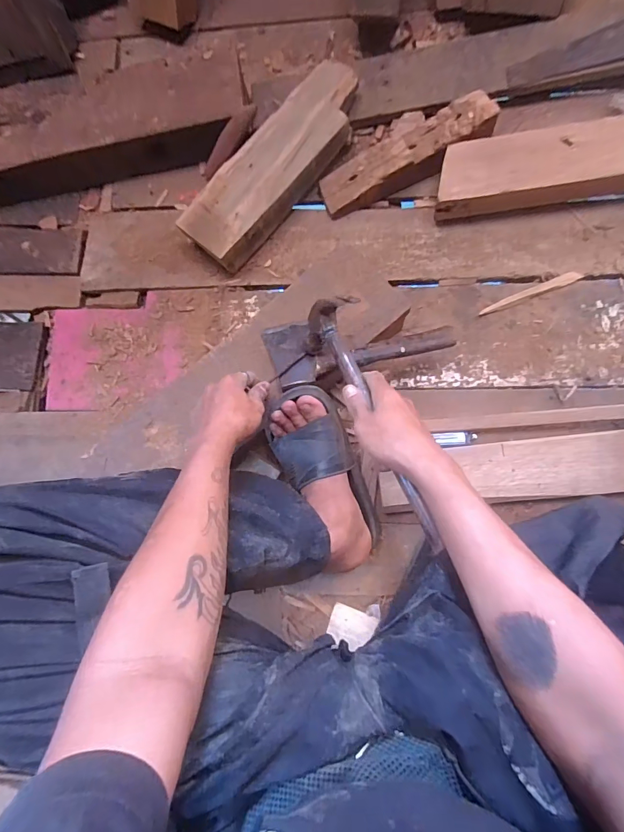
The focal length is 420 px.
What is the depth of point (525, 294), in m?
0.667
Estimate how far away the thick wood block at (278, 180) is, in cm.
69.5
